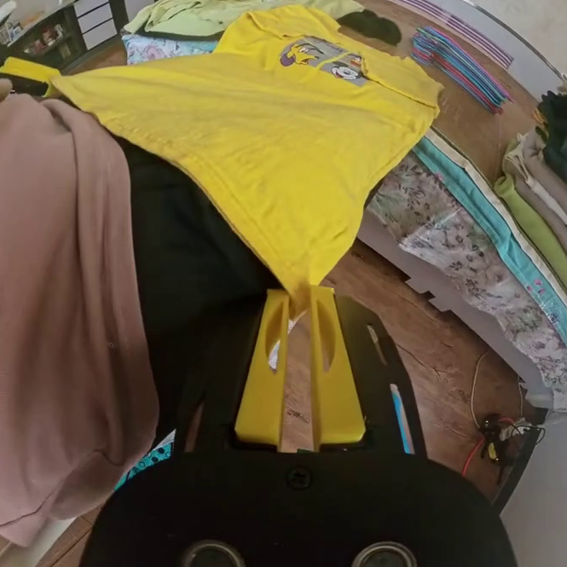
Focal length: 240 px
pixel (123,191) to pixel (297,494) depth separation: 119 millimetres
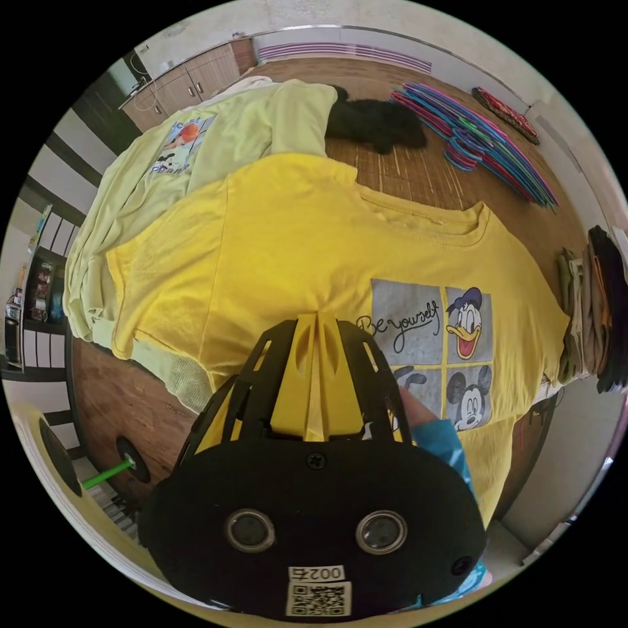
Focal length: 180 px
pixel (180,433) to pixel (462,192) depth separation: 611 millimetres
